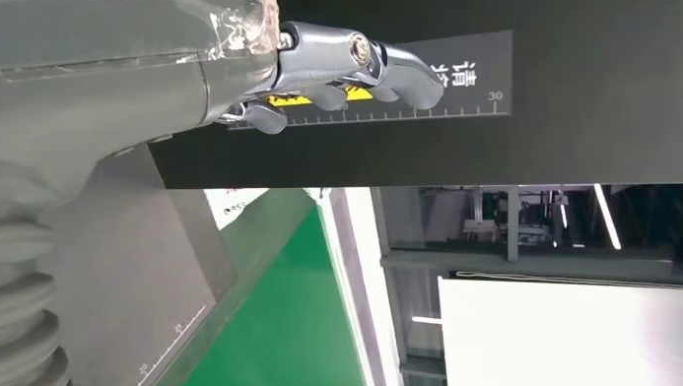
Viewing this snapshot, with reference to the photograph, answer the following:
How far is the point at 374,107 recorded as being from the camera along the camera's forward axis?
10.09 inches

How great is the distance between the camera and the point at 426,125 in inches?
9.86

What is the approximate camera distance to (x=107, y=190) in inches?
12.14

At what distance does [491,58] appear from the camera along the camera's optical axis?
220 mm

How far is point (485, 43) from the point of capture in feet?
0.715

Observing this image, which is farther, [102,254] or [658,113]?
[102,254]

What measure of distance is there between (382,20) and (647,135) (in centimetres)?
14.6

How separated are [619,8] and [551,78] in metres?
0.039

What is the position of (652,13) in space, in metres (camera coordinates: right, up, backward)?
(0.137, 0.079, -0.190)

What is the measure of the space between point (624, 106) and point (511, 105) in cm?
5.2

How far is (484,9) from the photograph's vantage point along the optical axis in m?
0.211

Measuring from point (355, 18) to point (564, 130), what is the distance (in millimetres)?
127

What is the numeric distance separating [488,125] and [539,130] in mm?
26

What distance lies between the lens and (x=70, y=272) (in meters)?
0.279

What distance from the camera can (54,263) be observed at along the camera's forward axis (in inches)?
10.60

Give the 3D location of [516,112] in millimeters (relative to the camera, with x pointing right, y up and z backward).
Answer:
(94, 43, -229)

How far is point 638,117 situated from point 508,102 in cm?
6.1

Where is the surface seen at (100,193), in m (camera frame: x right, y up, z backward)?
(-0.175, 0.000, -0.303)

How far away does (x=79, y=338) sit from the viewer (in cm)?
28.4
